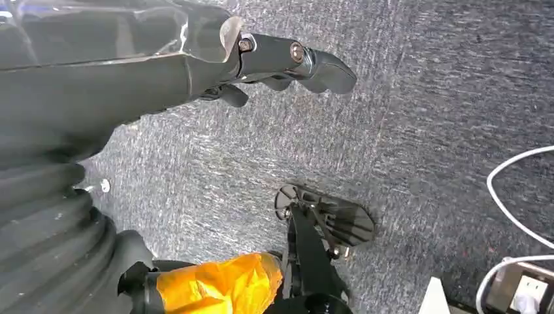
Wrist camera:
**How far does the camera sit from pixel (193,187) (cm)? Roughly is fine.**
~81 centimeters.

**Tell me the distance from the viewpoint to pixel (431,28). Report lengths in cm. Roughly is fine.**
~52 centimeters.

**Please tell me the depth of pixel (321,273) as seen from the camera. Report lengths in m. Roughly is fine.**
~0.34 meters.

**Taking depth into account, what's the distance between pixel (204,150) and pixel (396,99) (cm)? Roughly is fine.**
~51 centimeters.

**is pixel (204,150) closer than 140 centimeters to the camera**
Yes.

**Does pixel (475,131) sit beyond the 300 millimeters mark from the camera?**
Yes.

